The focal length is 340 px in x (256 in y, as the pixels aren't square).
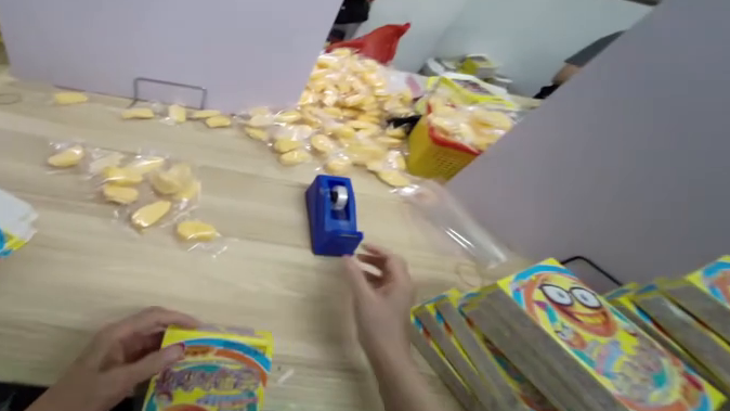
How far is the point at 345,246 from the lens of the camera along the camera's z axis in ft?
1.650

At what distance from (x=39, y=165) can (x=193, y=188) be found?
236 millimetres

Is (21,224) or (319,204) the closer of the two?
(21,224)

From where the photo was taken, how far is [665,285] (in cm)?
43.9

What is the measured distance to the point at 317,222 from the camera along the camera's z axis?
1.737 feet

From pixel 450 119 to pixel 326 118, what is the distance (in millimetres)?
246

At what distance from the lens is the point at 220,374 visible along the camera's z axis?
33.5cm

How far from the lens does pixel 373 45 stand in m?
1.169

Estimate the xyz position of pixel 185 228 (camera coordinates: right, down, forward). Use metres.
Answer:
(-0.241, 0.047, 0.440)

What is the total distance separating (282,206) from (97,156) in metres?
0.324

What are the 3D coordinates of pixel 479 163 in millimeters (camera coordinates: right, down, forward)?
(195, -103, 672)

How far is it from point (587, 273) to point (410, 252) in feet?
0.781

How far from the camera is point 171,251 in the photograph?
42.4 centimetres

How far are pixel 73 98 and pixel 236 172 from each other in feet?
1.342

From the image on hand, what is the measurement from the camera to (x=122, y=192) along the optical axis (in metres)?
0.428

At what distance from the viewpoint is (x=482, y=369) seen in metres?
0.453

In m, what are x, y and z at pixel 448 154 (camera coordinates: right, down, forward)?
(0.152, -0.129, 0.690)

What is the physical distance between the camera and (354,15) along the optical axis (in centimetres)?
147.8

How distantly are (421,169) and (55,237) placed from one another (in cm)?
64.3
